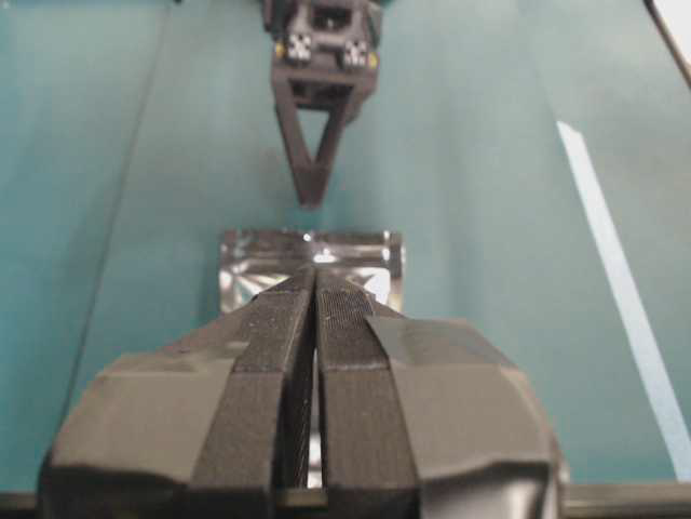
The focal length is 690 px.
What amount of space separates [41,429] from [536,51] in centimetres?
49.4

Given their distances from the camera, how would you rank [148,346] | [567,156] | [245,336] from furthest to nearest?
[567,156] → [148,346] → [245,336]

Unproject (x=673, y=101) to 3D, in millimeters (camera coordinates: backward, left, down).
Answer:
(-554, -276, -125)

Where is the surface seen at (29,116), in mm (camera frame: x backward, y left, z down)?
(-534, 237, -109)

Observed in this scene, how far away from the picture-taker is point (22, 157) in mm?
499

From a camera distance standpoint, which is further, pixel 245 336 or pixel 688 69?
pixel 688 69

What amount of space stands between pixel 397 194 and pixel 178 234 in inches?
5.90

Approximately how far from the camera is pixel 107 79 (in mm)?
571

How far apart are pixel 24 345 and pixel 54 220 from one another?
4.04 inches

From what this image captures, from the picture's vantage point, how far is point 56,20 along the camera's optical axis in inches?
25.13

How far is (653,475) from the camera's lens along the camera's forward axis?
331 millimetres

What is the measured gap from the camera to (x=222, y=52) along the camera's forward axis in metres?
0.599

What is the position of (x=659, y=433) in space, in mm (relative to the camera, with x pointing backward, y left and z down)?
(-347, -165, 90)

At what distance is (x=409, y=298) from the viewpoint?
40.8 centimetres

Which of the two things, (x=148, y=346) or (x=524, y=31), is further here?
(x=524, y=31)

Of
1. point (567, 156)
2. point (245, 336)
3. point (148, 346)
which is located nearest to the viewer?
point (245, 336)

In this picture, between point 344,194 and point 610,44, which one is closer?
point 344,194

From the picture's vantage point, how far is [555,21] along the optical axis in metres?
0.641

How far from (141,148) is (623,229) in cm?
34.2

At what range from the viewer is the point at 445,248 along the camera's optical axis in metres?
0.437

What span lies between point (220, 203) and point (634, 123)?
0.324m

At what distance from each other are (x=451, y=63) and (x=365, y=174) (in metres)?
0.167

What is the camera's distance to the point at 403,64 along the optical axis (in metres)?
0.589
